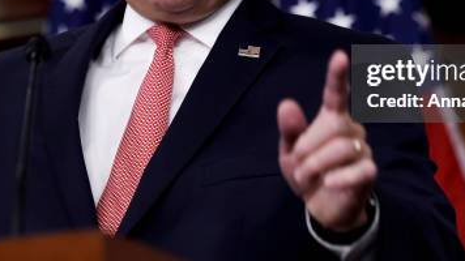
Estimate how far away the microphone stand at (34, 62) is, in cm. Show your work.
Edges: (39, 34), (20, 233)
Actual size ≈ 25.1 cm
Apparent size = √((39 - 20)² + (233 - 34)²) = 200 px
Focal length ≈ 2150 px
Distance from the camera = focal length × actual size / apparent size = 2150 × 25.1 / 200 = 269.8 cm
